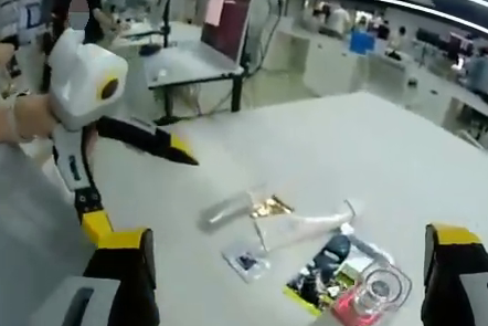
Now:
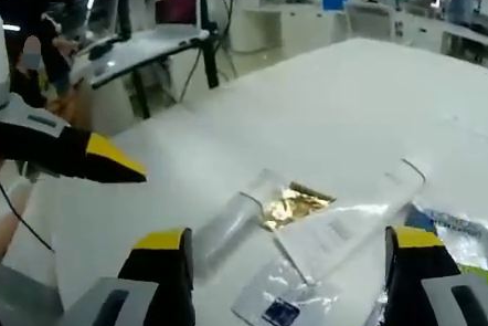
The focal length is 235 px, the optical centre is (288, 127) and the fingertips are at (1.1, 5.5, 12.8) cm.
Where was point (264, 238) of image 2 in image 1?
[249, 220]
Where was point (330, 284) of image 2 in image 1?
[278, 254]
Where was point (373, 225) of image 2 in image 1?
[312, 231]
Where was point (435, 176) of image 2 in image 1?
[367, 215]
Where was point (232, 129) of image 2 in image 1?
[245, 148]
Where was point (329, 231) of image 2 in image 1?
[286, 225]
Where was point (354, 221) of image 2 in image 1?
[301, 225]
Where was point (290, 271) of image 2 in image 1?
[258, 240]
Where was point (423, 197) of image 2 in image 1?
[351, 226]
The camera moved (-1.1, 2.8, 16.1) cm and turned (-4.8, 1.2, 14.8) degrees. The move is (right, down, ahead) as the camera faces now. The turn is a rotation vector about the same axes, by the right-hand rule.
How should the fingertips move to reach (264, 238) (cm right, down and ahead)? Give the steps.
In image 1: (249, 220)
Lens distortion: small
Without the rotation = (249, 220) rotated by (4.8, -1.2, -14.8) degrees = (267, 206)
Disparity in y = 206 − 238 = -32 px
Pixels from centre = 206 − 127 = 79 px
Depth = (focal length × move down − pixels from centre × move ahead) ÷ disparity = (235 × 2.8 − 79 × 16.1) ÷ (-32) = (658 − 1271.9) ÷ (-32) = -613.9 ÷ (-32) = 19.2 cm
Right of the camera ≈ -2.1 cm
Down from the camera ≈ 9.9 cm
From the fingertips = (right, down, depth) − fingertips = (-2.1, 9.9, 19.2) − (1.1, 5.5, 12.8) = (-3.2, 4.4, 6.4) cm
Between the fingers? no
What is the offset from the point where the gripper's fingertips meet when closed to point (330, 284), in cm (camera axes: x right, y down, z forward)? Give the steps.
In image 1: (278, 254)
Lens distortion: too large to triangulate
Depth ≈ 15.5 cm
Right of the camera ≈ 3.4 cm
Down from the camera ≈ 12.5 cm
From the fingertips = (right, down, depth) − fingertips = (3.4, 12.5, 15.5) − (1.1, 5.5, 12.8) = (2.3, 7.0, 2.7) cm
Between the fingers? no
